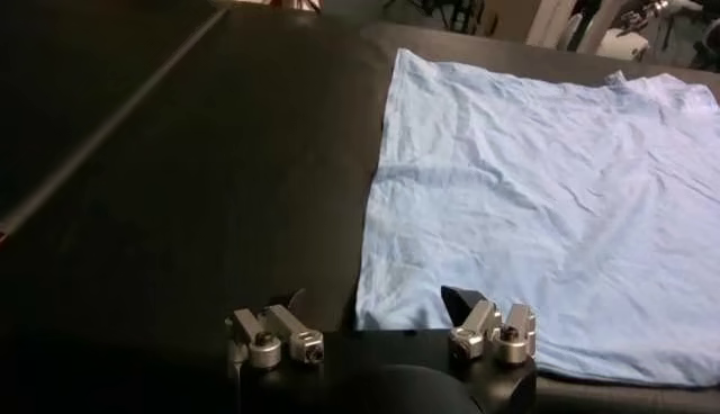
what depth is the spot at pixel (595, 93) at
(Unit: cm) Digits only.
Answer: 50.7
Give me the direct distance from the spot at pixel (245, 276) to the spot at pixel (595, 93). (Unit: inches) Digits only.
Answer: 20.4
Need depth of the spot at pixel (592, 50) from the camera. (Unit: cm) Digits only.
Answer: 147.9
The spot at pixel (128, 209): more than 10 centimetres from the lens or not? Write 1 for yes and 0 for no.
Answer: 1
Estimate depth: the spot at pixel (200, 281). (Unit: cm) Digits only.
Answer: 24.7
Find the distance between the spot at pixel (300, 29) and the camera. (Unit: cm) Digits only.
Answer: 55.5
